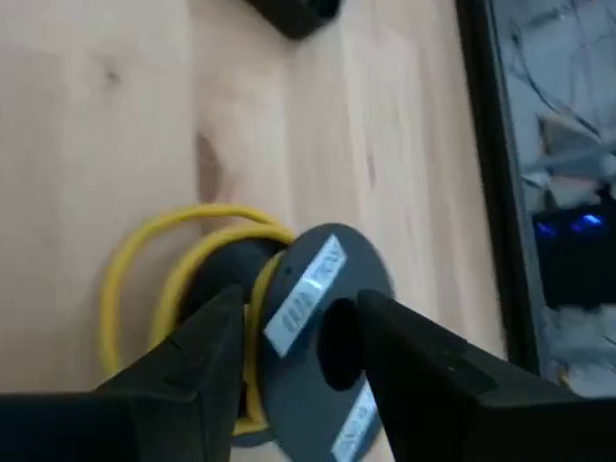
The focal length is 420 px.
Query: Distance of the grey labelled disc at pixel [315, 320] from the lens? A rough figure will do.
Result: 11 cm.
